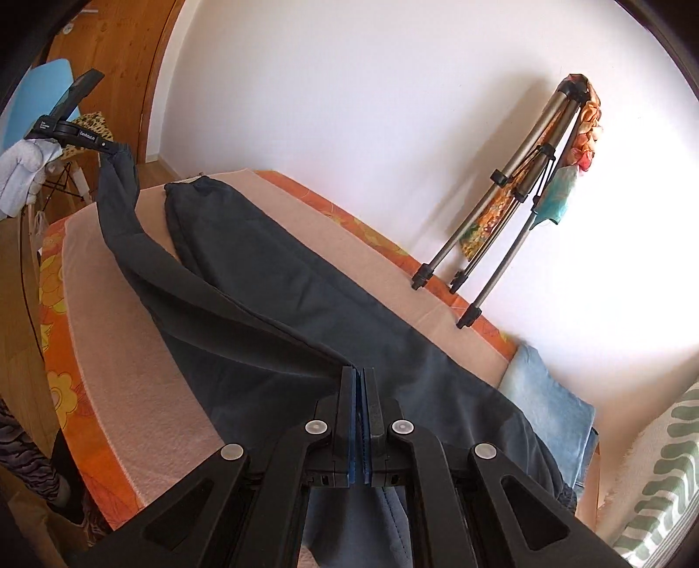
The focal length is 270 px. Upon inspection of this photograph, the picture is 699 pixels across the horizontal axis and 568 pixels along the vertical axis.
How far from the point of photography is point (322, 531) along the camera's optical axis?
0.161 metres

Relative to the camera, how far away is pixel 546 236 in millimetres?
398

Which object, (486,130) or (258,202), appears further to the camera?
(258,202)

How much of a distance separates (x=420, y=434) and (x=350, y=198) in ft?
1.958

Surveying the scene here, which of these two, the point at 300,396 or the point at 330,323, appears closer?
the point at 300,396

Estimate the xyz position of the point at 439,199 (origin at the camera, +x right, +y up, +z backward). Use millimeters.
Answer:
(176, 200, -489)

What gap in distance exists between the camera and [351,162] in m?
0.552

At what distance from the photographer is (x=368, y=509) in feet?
0.599

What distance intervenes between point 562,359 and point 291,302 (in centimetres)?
57.9

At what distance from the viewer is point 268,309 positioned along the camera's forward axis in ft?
1.017

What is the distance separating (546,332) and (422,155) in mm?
449

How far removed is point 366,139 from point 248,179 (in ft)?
0.999

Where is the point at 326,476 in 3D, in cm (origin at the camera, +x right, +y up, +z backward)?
(-0.7, -4.8, -6.1)

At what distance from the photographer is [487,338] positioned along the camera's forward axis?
485mm

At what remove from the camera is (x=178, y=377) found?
0.206 m

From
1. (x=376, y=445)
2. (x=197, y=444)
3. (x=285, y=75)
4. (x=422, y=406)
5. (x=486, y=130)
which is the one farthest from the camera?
(x=285, y=75)

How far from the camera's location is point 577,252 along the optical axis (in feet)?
1.212

